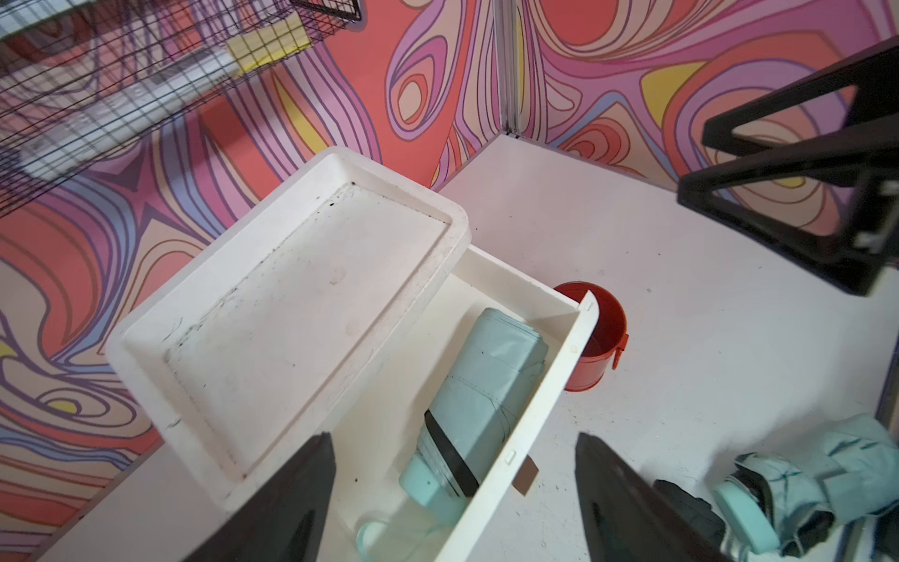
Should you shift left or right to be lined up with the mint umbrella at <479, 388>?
right

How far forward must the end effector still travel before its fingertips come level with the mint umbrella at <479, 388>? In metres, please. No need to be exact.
0.13

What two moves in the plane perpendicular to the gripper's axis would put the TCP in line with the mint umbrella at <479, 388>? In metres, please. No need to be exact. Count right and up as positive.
[+0.02, -0.11]

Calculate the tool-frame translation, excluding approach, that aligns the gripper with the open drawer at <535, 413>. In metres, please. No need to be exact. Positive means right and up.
[+0.06, -0.09]

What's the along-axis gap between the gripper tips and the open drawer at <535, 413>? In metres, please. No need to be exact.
0.09

